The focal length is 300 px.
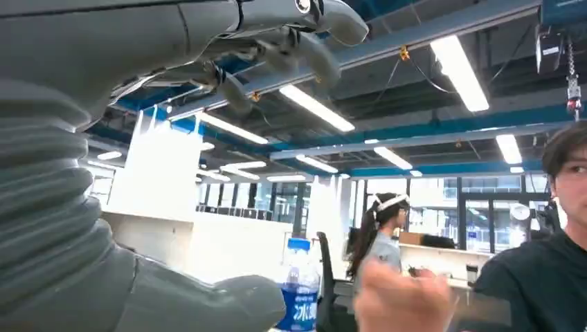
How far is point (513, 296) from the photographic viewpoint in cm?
60.8

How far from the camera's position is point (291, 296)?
0.360 metres

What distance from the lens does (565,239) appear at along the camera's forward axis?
25.28 inches

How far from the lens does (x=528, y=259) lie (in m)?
0.641

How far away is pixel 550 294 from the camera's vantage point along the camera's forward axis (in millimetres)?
591

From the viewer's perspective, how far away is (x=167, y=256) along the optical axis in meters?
0.812
